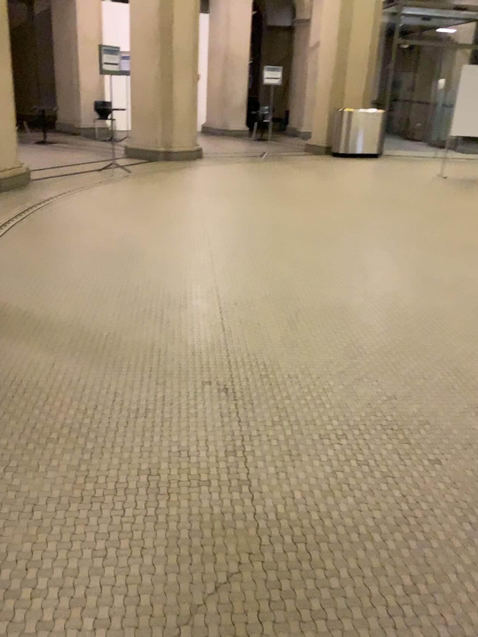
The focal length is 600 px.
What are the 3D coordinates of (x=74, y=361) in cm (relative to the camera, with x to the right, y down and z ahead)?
(-88, 23, 319)

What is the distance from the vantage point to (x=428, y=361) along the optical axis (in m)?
3.43

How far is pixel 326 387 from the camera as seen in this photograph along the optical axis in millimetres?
3085

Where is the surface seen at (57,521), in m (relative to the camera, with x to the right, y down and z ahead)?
(-0.62, 0.70, 2.05)

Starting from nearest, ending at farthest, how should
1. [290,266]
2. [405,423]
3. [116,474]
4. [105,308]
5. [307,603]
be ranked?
1. [307,603]
2. [116,474]
3. [405,423]
4. [105,308]
5. [290,266]

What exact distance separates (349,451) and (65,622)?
4.35 ft

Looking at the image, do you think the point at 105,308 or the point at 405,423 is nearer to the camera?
the point at 405,423

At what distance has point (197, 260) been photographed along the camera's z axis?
16.3 ft

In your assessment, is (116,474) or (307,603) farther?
(116,474)

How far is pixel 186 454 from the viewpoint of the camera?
97.2 inches

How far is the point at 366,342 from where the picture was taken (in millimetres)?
3654

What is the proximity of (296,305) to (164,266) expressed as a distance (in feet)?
4.00

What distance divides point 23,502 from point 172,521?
54 centimetres

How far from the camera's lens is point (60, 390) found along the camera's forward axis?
9.50 feet

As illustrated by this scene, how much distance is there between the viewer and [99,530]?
6.65 feet

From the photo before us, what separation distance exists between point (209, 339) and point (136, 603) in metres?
1.94

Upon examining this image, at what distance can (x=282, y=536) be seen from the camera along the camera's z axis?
2.05 meters

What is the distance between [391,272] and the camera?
498 cm

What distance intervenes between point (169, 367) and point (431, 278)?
2661 mm

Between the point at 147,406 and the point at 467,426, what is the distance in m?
1.50

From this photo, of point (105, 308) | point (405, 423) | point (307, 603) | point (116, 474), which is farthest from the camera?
point (105, 308)

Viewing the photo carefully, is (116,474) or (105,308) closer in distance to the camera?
(116,474)

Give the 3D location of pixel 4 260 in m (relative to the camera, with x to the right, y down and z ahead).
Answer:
(-1.85, -0.45, 4.73)
